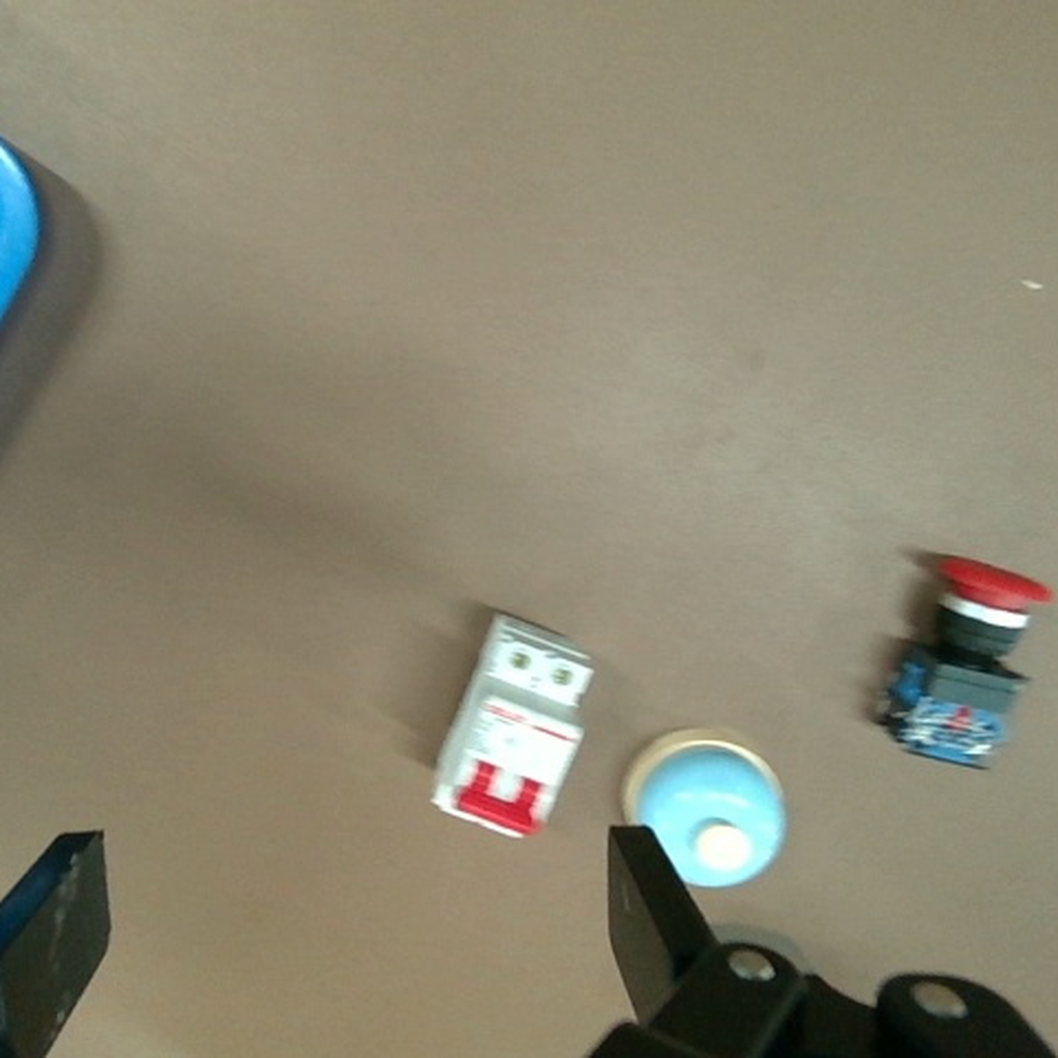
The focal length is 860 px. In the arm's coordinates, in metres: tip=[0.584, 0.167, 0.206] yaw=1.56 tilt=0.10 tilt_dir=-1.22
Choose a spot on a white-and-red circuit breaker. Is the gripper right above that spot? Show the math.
White-and-red circuit breaker: at (508, 754)
Spot straight below the gripper: (429, 595)
Offset right in the image ≈ 0.032 m
Offset up in the image ≈ -0.045 m
Image right, in the arm's axes = (cos(yaw), sin(yaw)) = (cos(1.56), sin(1.56)) = (0.011, 1.000)
Image up, in the arm's axes = (-sin(yaw), cos(yaw)) = (-1.000, 0.011)
Move = offset right * image right + offset up * image up = 0.032 * (0.011, 1.000) + (-0.045) * (-1.000, 0.011) = (0.045, 0.032) m
New position = tip + move = (0.584, 0.167) + (0.045, 0.032) = (0.629, 0.199) m
Distance to move = sqrt(0.045^2 + 0.032^2) = 0.055 m
Lined up (within 0.02 m)? 0.055 >= 0.02, so no
